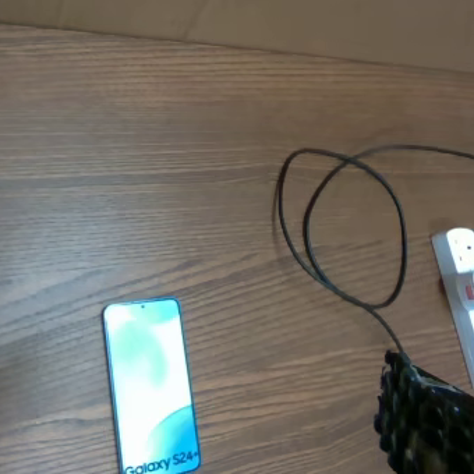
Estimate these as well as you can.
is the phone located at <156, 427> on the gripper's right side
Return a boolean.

False

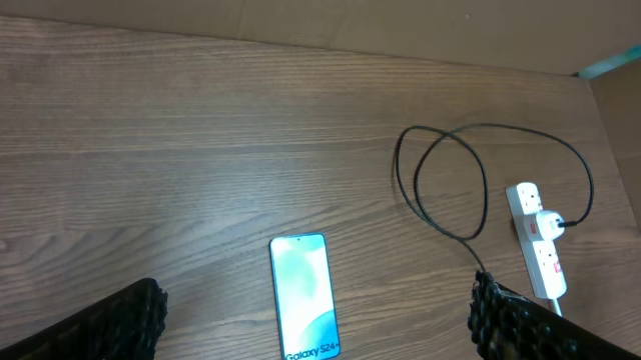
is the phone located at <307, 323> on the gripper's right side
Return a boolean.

False

